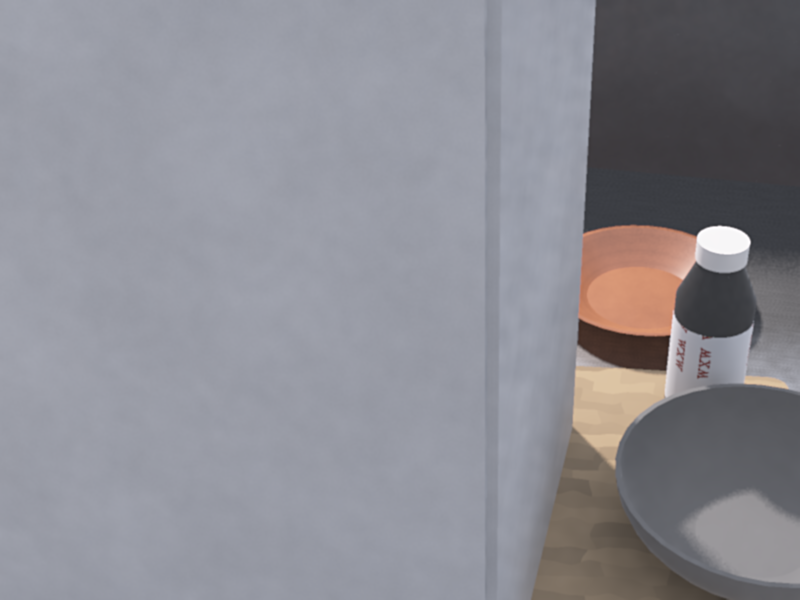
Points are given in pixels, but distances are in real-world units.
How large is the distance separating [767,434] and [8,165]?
480 mm

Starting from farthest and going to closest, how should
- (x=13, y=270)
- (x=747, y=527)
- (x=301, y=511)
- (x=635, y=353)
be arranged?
(x=635, y=353) → (x=747, y=527) → (x=301, y=511) → (x=13, y=270)

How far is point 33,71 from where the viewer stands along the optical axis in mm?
437

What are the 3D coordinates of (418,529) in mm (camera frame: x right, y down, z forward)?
(8, 98, 518)

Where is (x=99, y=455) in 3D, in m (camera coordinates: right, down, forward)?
(-0.135, 0.070, 0.547)

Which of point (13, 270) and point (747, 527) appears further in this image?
point (747, 527)

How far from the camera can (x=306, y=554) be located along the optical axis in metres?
0.547

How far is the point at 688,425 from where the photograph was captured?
28.97 inches

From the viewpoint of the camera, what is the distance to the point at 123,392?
20.44 inches

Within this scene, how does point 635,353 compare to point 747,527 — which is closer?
point 747,527

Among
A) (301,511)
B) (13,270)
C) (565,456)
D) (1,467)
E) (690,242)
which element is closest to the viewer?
(13,270)

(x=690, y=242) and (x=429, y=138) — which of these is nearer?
(x=429, y=138)

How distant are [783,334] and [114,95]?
572mm

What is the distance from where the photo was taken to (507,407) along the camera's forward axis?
495mm

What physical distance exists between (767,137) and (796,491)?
1.600 feet

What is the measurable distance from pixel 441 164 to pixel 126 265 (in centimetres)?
14.2

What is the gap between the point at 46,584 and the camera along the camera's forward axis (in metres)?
0.615

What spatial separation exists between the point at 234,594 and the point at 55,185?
0.223m

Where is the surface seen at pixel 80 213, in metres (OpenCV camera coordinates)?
(-0.123, -0.033, 0.469)

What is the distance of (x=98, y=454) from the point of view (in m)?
0.547

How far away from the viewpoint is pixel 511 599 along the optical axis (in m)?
0.585

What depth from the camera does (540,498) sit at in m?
0.654

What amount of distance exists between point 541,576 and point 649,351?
0.224 meters
